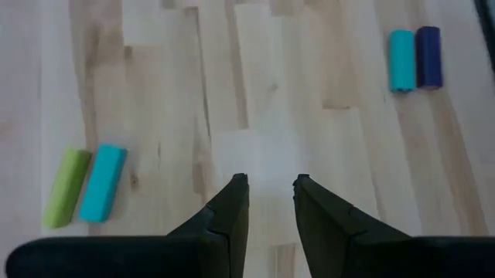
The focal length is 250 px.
### Relative to the cyan block seen at x=101, y=183, is the camera's pointing error a rightward one?
A: no
B: yes
B: yes

### After exchanging the two side halves of this picture, would the left half contain the cyan block seen at x=101, y=183?
A: yes
B: no
B: no

